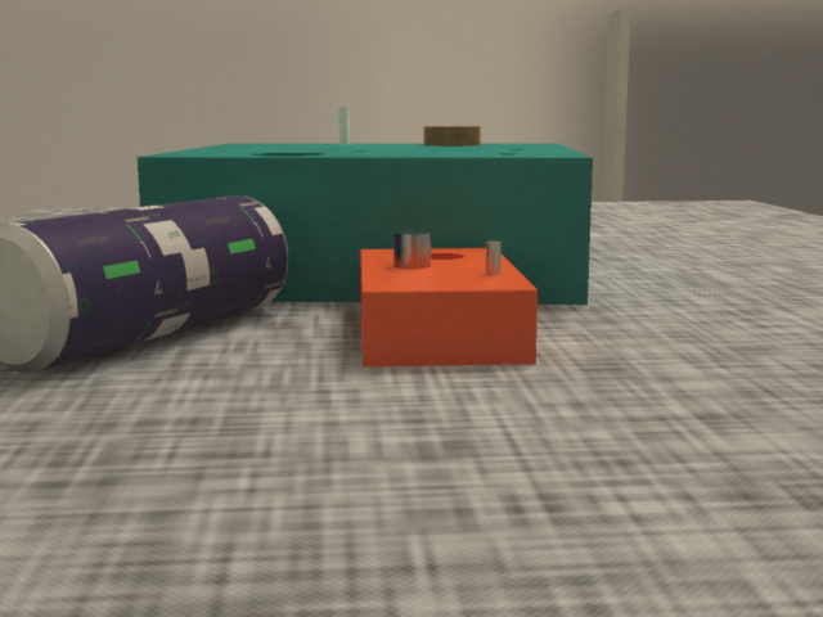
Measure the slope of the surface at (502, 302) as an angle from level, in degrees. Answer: Approx. 90°
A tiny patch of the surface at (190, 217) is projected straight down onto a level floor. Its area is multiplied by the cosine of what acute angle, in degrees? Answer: Approx. 33°
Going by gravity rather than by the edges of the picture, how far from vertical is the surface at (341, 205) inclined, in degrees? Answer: Approx. 0°
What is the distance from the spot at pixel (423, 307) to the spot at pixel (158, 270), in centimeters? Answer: Approx. 10.2 centimetres
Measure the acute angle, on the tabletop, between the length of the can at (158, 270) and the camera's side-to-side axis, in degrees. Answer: Approx. 61°
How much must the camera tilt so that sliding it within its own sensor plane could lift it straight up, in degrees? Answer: Approx. 12°
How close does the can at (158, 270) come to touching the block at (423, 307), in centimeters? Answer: Approx. 3.2 centimetres
